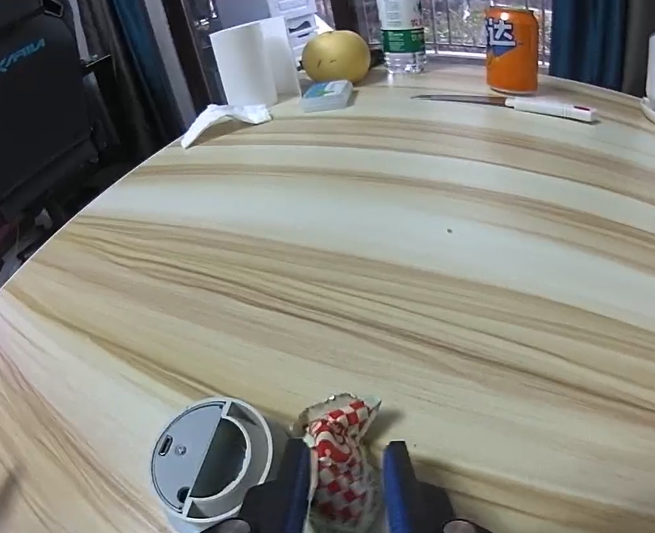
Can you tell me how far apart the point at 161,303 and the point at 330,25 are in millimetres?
2363

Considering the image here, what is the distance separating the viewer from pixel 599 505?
9.3cm

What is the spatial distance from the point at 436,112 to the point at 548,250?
235 millimetres

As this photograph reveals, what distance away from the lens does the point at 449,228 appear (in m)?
0.221

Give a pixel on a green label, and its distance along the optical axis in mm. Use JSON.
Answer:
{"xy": [401, 9], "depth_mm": 465}

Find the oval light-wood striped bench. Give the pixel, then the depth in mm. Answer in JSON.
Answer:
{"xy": [500, 260], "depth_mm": 194}

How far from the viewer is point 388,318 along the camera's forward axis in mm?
177

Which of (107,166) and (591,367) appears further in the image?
(107,166)

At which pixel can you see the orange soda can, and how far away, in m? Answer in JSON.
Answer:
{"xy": [513, 49], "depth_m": 0.375}

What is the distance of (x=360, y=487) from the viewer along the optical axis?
0.107 metres

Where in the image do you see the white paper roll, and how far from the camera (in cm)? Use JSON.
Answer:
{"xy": [243, 62], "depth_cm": 44.7}

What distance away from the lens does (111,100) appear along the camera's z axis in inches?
68.17

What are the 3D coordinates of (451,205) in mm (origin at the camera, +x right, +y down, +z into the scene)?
(76, -39, 239)

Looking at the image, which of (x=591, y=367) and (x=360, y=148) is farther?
(x=360, y=148)

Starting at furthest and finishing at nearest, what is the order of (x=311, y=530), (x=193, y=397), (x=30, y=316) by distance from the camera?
(x=30, y=316) > (x=193, y=397) > (x=311, y=530)

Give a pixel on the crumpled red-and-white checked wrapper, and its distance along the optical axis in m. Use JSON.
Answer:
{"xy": [341, 469], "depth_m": 0.108}

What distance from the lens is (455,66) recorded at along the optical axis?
21.49 inches

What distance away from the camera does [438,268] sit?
0.644ft

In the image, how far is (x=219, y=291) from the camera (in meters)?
0.214

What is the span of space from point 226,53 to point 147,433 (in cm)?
44.9

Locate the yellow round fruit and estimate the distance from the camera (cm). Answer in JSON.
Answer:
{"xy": [335, 56], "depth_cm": 46.5}

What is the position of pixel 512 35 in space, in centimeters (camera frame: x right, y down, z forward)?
(19.7, -27.2, 36.6)

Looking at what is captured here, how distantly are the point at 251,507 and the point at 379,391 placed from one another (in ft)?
0.258
